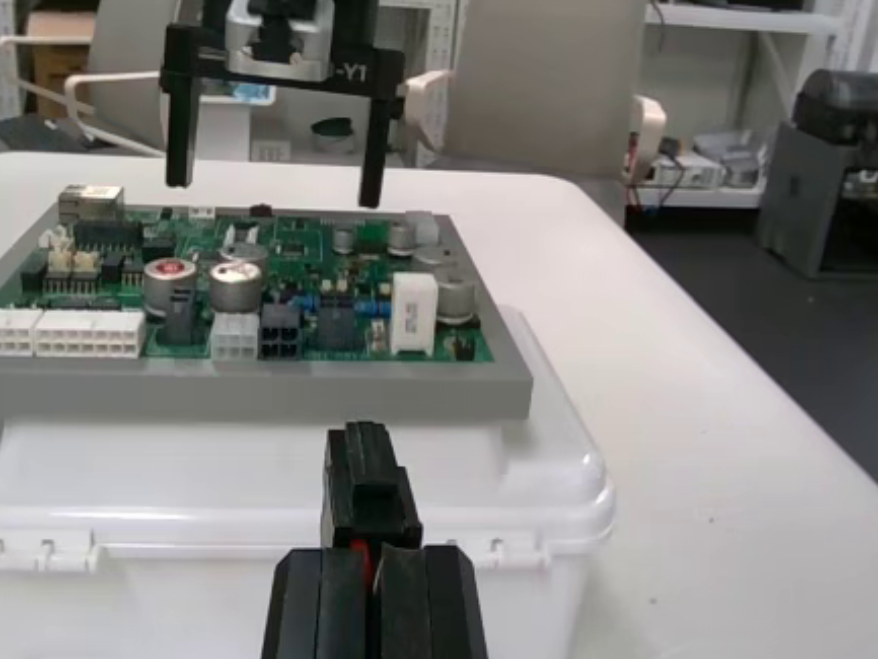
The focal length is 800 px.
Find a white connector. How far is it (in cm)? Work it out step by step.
Position in the image: (57, 333)
Opposite edges: (33, 334), (144, 334)
Size in the image = 144 − 33 = 111 px
Physical size ≈ 3.4 cm
Depth = focal length × physical size ÷ size in the image = 800 × 3.4 ÷ 111 = 24.5 cm
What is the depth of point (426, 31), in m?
2.591
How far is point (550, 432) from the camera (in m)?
0.285
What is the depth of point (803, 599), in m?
0.372
